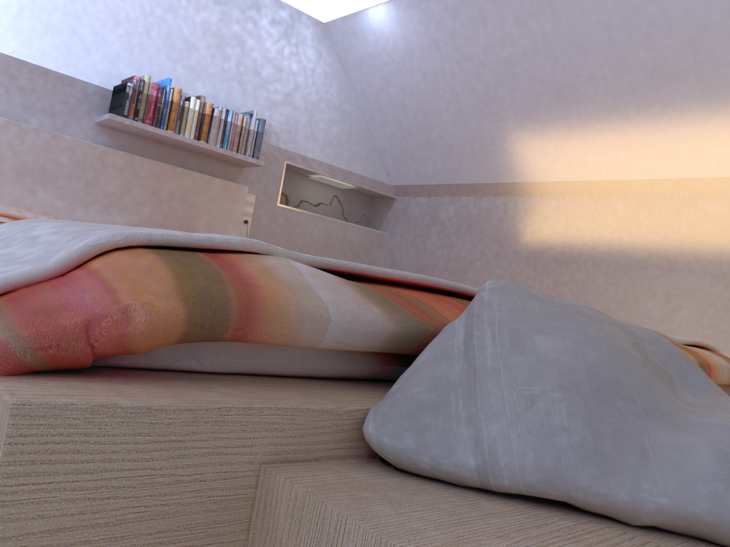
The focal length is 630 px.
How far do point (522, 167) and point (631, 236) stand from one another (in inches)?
30.5

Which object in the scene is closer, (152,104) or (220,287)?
(220,287)

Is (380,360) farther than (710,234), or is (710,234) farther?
(710,234)

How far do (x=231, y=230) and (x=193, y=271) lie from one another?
3221mm

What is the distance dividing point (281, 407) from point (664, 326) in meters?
3.03

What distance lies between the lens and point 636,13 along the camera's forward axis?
283 cm

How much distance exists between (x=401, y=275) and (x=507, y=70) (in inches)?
110

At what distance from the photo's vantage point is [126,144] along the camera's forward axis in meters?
3.44

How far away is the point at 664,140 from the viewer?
3.09 meters

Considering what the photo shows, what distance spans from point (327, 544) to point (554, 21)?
315 centimetres

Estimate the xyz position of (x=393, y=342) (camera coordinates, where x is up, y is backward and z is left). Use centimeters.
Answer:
(-9, -78, -4)

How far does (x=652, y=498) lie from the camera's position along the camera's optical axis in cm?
56

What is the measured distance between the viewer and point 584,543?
1.68 ft

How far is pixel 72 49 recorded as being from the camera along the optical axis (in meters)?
3.23

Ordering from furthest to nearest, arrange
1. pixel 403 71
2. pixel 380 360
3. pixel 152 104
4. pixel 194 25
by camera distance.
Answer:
1. pixel 403 71
2. pixel 194 25
3. pixel 152 104
4. pixel 380 360

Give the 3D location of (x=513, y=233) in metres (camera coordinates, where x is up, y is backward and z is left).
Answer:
(0.25, -3.93, -0.92)

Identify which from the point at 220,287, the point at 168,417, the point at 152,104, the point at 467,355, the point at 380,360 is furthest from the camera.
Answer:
the point at 152,104

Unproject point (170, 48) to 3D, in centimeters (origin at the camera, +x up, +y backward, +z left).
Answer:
(127, -355, 110)

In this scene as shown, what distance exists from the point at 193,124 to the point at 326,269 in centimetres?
284

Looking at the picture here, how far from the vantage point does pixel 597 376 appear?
2.18 feet

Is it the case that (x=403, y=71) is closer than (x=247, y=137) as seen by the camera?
No

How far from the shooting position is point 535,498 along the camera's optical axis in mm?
617

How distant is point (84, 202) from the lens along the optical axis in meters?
3.23
